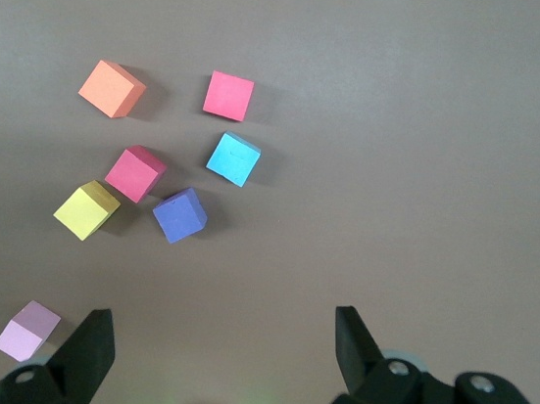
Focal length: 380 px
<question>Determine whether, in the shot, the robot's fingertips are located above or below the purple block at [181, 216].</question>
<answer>Below.</answer>
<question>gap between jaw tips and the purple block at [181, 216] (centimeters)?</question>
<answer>41.7 cm.</answer>
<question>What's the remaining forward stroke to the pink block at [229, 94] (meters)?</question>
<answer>0.394 m.</answer>
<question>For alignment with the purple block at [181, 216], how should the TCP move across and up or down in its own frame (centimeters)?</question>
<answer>Left 8.8 cm and down 5.0 cm.</answer>
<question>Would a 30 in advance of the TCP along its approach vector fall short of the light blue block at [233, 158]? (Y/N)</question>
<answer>N.</answer>
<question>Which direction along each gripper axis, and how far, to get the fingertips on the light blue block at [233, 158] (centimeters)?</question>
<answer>Left 1.0 cm, up 3.7 cm and forward 40.0 cm.</answer>
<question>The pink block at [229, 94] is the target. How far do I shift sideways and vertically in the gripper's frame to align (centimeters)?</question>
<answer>Left 1.5 cm and up 13.0 cm.</answer>
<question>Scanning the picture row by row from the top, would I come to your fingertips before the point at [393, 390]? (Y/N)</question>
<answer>Y.</answer>
